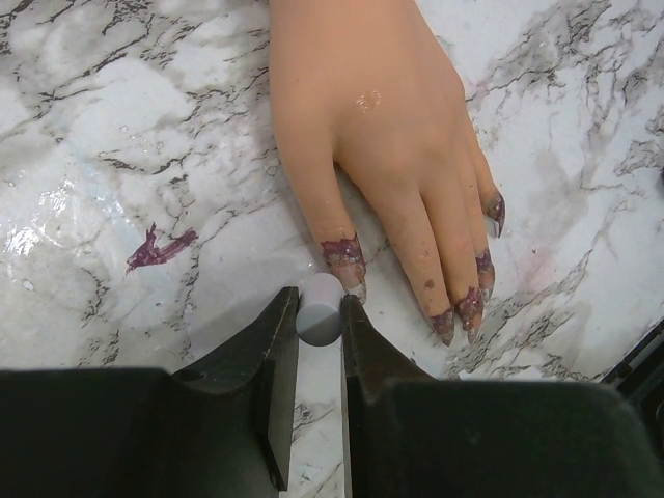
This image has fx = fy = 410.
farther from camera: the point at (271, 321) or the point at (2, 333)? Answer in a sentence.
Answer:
For the point at (271, 321) versus the point at (2, 333), the deeper object is the point at (2, 333).
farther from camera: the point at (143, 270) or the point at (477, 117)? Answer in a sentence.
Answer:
For the point at (143, 270) versus the point at (477, 117), the deeper object is the point at (477, 117).
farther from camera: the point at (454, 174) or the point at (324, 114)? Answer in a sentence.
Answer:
For the point at (454, 174) versus the point at (324, 114), the deeper object is the point at (454, 174).
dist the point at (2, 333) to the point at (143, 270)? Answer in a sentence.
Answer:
The distance separating the point at (2, 333) and the point at (143, 270) is roughly 5.0cm.
